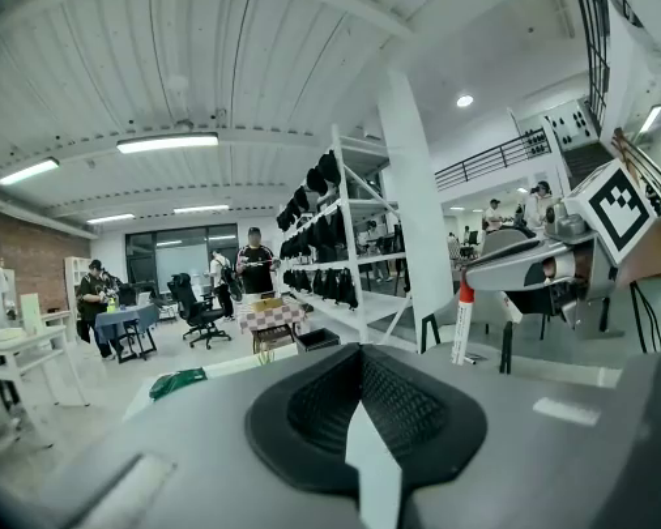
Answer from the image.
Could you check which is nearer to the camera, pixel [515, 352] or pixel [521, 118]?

pixel [515, 352]

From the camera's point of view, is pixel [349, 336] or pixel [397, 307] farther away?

pixel [349, 336]

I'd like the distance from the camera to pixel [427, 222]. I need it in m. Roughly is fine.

1.2

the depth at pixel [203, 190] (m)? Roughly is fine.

3.6

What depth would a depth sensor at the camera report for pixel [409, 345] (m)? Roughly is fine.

1.6

